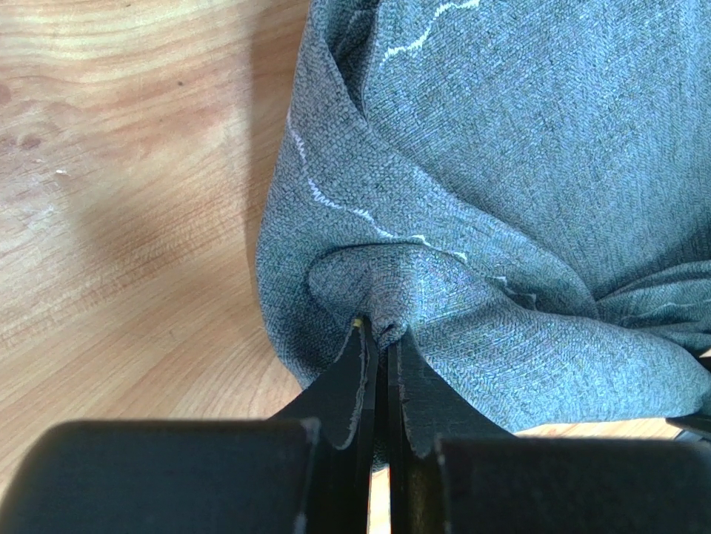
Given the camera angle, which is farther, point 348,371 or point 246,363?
point 246,363

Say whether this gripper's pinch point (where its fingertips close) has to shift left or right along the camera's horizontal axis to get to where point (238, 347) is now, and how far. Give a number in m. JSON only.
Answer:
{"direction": "left", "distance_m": 0.044}

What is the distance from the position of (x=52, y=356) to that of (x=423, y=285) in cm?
10.2

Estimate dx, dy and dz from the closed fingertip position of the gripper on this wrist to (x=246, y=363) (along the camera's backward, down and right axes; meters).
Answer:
(-0.001, 0.009, -0.042)

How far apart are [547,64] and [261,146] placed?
10.0 cm

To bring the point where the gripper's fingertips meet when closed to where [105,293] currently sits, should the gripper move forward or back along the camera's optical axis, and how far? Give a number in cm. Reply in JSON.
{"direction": "back", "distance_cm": 2.0}

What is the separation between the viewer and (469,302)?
0.157 meters

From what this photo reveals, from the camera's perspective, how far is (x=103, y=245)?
12.5 centimetres

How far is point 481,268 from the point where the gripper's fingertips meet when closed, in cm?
4.3

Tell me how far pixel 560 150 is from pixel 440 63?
59 mm

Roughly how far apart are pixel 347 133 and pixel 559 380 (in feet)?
0.356

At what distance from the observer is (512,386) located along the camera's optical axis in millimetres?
154

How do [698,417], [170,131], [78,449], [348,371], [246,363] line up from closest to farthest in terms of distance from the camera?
[78,449] < [348,371] < [170,131] < [246,363] < [698,417]

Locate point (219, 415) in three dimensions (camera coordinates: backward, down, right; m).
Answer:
(-0.152, 0.046, -0.042)

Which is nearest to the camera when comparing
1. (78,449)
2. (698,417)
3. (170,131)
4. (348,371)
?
(78,449)

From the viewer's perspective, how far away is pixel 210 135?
0.416 ft

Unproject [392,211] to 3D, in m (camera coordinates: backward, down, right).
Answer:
(-0.140, -0.016, 0.011)

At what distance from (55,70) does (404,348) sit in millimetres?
100

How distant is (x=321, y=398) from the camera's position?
0.085 m

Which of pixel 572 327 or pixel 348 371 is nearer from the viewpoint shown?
pixel 348 371

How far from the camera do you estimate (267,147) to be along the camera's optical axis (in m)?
0.133

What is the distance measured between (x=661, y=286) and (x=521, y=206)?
0.083 meters

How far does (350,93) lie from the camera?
13.8 centimetres

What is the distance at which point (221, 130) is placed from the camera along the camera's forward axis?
127mm

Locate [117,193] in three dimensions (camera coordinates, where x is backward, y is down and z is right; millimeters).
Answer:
(-123, -18, -59)

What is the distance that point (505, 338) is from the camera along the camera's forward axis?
0.510ft

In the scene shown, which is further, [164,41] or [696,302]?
[696,302]
